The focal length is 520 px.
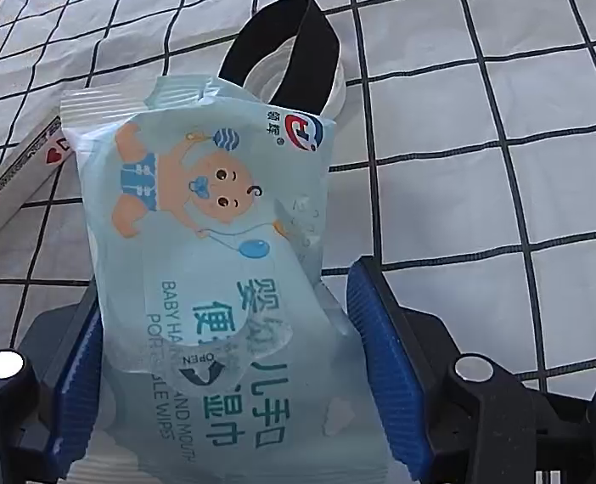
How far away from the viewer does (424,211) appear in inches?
6.55

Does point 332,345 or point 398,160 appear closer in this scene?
point 332,345

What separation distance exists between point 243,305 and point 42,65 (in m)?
0.242

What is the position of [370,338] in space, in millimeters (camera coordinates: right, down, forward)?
(15, 20, 105)

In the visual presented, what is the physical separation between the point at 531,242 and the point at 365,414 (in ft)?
0.262

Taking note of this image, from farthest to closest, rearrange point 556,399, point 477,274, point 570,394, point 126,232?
point 477,274
point 570,394
point 126,232
point 556,399

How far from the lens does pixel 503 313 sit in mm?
145

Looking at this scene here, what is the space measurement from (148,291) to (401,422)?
2.08 inches

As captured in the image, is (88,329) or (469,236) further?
(469,236)

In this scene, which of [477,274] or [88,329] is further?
[477,274]

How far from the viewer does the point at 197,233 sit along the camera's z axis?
0.349 ft

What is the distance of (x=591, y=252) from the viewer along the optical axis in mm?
143

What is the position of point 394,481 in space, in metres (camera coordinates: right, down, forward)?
(0.028, 0.067, 0.133)

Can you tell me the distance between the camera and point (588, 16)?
0.175m

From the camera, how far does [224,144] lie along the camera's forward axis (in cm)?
11.4

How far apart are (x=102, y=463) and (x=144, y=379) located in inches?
1.14

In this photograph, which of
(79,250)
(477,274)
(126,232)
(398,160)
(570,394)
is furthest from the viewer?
(79,250)

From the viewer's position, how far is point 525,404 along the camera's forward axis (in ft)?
0.244

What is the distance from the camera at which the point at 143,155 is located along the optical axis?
108 millimetres

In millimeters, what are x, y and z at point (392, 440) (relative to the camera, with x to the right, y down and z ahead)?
(17, 36, 88)

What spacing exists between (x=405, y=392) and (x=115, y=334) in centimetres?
5.4

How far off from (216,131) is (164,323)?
44 mm

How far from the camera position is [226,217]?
110 mm
